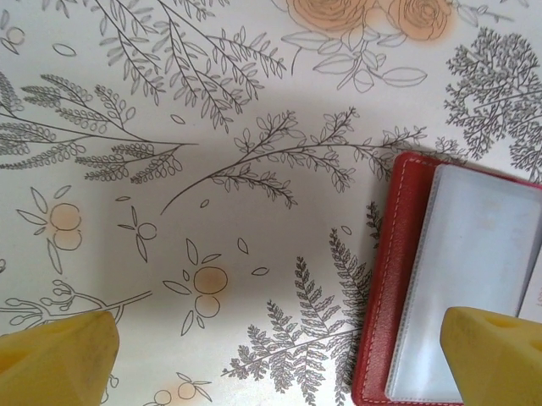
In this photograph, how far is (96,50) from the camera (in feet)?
0.401

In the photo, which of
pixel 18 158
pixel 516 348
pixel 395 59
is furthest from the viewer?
pixel 395 59

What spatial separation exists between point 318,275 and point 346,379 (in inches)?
1.78

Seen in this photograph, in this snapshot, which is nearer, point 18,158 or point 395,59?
point 18,158

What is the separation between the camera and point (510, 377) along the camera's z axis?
0.069 m

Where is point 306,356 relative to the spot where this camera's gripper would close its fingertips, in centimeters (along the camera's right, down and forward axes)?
(1.2, 2.8, 4.0)

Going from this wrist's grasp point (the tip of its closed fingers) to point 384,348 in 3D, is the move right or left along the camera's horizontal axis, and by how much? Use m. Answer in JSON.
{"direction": "right", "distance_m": 0.042}

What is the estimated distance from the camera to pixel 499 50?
0.484ft

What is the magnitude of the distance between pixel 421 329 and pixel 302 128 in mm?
94

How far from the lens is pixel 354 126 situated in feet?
0.449

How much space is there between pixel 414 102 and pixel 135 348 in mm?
150

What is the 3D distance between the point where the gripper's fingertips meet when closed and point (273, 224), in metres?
0.046

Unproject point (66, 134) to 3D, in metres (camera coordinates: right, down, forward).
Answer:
(-0.076, -0.026, 0.120)

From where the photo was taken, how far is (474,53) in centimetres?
14.6

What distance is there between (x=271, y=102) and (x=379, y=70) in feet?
0.161

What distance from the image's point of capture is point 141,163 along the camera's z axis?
0.124 m

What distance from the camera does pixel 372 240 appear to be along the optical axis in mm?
138

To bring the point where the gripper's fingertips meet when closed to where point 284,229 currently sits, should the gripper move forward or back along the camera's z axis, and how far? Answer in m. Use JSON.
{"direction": "forward", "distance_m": 0.039}

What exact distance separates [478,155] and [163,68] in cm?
13.8

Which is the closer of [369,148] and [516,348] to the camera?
[516,348]

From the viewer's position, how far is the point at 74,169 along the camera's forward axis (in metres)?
0.121

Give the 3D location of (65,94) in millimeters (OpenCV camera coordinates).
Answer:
(-77, -40, 120)

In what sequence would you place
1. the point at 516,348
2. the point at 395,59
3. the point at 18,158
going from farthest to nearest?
the point at 395,59
the point at 18,158
the point at 516,348

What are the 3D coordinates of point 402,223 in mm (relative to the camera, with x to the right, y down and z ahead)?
(52, 8, 132)

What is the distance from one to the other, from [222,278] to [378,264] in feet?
0.205

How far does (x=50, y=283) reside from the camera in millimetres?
119
